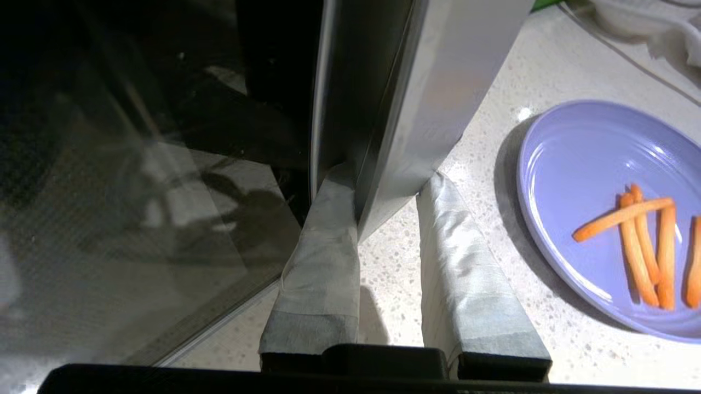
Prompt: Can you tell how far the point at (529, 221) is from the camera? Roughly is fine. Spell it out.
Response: two hundred forty-one millimetres

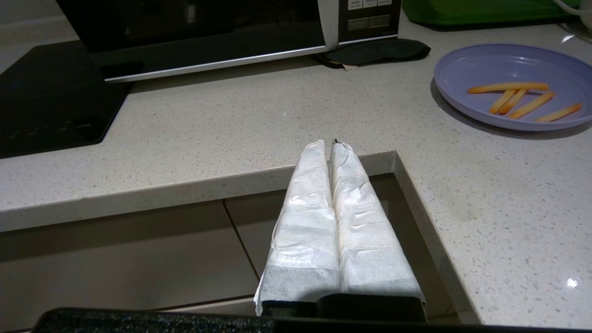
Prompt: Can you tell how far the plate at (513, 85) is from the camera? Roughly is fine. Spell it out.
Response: three hundred eighty millimetres

